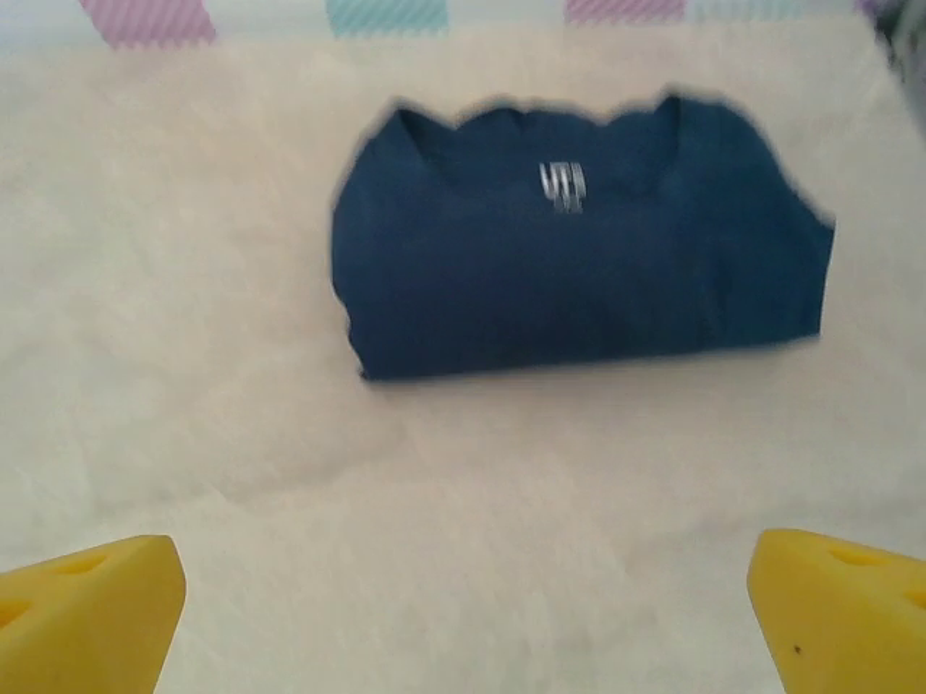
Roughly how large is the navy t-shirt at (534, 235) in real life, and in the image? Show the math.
Physical size ≈ 23.1 cm
Edges: (330, 246), (828, 220)
Size in pixels = √((828 - 330)² + (246 - 220)²) = 499 px
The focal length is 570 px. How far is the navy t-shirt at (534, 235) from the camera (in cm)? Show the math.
Distance from the camera = focal length · physical size / size in pixels = 570 · 23.1 / 499 = 26.4 cm
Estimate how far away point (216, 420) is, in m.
0.289
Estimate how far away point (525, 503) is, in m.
0.263
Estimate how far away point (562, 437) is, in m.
0.276
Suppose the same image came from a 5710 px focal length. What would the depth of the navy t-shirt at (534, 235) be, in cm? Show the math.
Distance from the camera = focal length · physical size / size in pixels = 5710 · 23.1 / 499 = 264.3 cm
